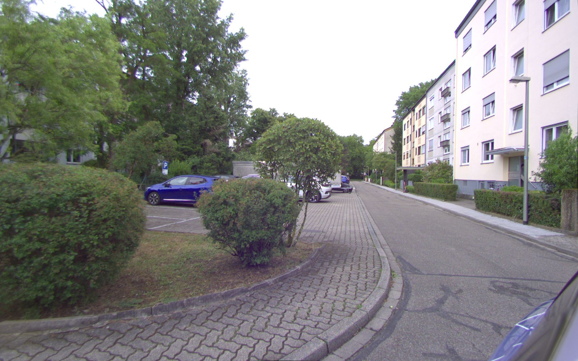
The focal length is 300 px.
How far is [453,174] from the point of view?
85.2ft

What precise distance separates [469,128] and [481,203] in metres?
11.2

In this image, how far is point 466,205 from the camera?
1492 centimetres

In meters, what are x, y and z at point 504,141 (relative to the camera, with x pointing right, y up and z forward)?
(12.41, 1.96, 16.89)

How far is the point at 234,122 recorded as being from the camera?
1878 inches

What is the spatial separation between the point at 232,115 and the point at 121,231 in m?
42.6

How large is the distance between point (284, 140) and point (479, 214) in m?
9.79

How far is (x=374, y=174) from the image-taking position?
219 feet

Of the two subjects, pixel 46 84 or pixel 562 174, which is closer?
pixel 46 84

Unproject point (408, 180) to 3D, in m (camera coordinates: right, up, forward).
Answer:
(13.46, -0.43, 32.74)

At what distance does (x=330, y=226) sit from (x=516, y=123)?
13804 mm

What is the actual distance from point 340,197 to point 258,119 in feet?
119

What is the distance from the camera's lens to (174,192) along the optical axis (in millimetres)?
13491

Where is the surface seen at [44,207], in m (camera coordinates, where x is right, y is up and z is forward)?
(-2.18, -0.26, 2.70)

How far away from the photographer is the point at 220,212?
12.9 feet

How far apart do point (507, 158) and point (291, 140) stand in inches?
655

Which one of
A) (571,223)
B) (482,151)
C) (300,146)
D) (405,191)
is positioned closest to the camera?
(300,146)

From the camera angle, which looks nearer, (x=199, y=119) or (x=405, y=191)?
(x=199, y=119)

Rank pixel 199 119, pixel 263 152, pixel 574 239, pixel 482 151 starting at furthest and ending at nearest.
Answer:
pixel 199 119 → pixel 482 151 → pixel 574 239 → pixel 263 152

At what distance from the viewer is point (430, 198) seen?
19.8 meters

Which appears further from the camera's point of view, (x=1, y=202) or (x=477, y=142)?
(x=477, y=142)

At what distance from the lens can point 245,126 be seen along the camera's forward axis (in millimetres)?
50986

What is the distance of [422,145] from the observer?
4424cm
